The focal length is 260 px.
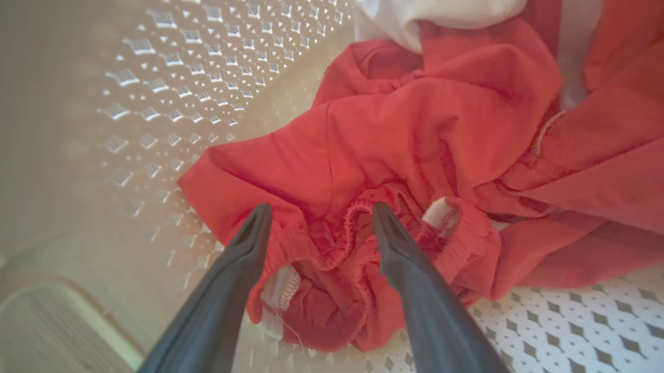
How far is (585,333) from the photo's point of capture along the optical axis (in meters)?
0.126

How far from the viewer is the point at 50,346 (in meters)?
0.294

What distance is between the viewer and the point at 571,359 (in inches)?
4.75

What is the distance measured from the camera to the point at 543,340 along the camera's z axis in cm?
13.4

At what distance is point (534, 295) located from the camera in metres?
0.156
